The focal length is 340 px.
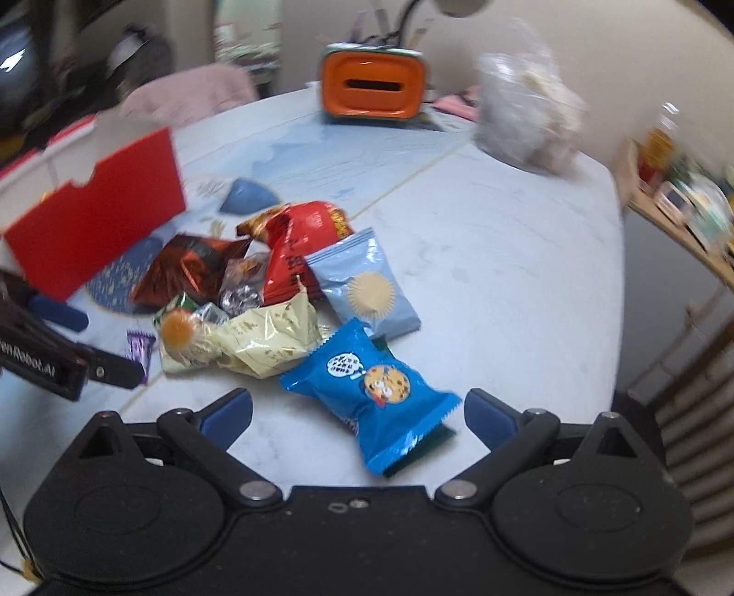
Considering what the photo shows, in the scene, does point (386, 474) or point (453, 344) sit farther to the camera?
point (453, 344)

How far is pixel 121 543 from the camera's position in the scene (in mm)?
34

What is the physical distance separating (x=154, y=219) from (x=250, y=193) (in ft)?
0.397

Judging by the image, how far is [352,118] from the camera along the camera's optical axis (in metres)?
0.574

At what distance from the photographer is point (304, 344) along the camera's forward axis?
20.0 cm

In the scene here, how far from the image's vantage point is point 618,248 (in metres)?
0.386

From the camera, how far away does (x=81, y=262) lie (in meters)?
0.256

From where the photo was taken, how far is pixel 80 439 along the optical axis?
62mm

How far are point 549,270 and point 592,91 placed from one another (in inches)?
26.81

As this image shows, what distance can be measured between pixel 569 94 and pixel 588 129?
1.124ft

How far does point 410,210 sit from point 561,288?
0.190 m

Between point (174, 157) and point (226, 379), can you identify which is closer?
point (226, 379)

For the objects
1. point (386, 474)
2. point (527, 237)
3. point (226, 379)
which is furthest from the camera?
point (527, 237)

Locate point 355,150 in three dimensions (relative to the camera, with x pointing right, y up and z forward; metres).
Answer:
(-0.008, 0.247, 0.480)

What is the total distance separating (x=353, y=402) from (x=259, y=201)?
283mm

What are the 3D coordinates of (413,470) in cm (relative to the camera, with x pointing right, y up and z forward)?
(3.3, -9.8, 19.4)

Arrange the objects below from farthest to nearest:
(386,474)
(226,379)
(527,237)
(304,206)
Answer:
1. (527,237)
2. (304,206)
3. (226,379)
4. (386,474)

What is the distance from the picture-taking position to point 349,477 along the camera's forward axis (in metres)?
0.190

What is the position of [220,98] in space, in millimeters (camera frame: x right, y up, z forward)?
(-475, 726, 926)

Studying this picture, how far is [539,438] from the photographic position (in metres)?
0.073

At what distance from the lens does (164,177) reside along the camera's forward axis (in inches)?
12.01

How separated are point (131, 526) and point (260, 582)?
24 millimetres

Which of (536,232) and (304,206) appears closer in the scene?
(304,206)
